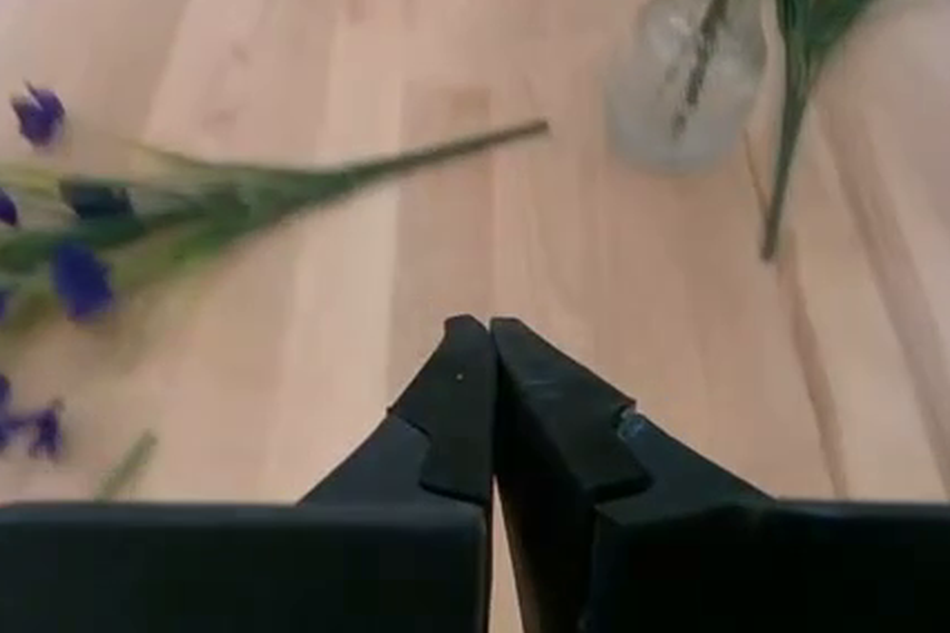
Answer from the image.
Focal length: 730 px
From end to end, how long is the purple flower near column 74, row 266?
3.3cm

Before I do anything, I need to know how wide the purple flower near column 74, row 266 is.
2.3cm

How far does the purple flower near column 74, row 266 lie from the point of view of this shot?
30.6cm

